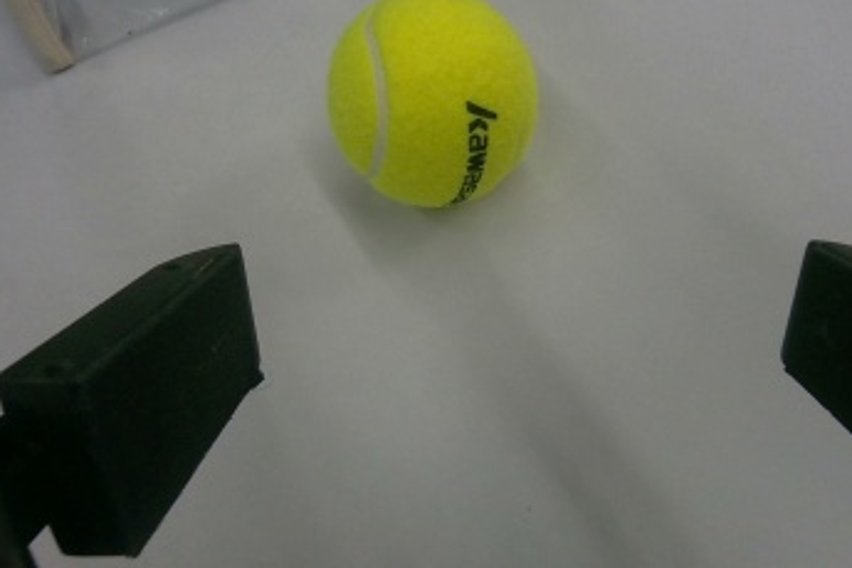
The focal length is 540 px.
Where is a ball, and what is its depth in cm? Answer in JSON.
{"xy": [435, 92], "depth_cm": 14.5}
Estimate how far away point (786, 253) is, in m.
0.189
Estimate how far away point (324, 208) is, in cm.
19.7
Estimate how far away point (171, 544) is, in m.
0.151
